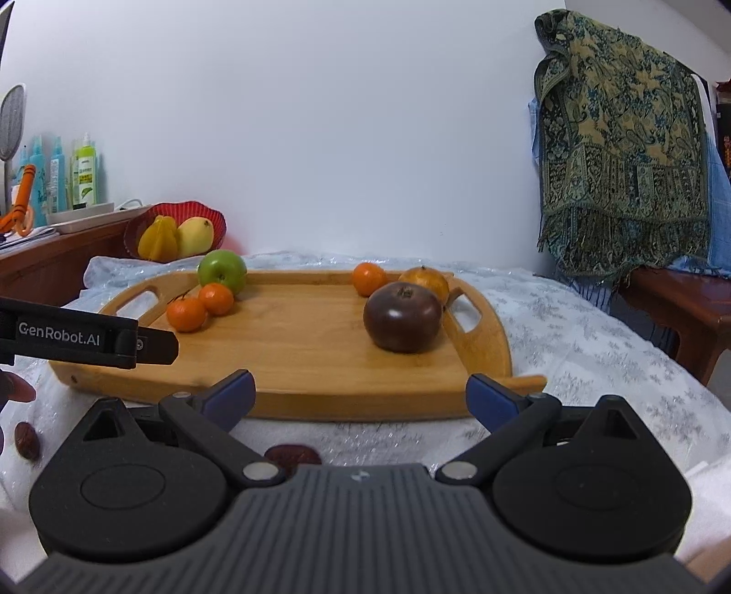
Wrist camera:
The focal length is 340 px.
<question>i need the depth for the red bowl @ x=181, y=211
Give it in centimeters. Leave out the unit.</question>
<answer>67.8</answer>
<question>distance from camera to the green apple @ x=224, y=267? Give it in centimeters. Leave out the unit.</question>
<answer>34.9</answer>
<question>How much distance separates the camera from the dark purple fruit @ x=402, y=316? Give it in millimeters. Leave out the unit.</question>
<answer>257</answer>
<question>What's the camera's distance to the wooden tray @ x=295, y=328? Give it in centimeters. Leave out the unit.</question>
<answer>30.9</answer>
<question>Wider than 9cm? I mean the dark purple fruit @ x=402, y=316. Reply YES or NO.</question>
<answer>NO</answer>
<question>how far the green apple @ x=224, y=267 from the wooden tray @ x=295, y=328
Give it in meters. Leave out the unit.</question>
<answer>0.115</answer>
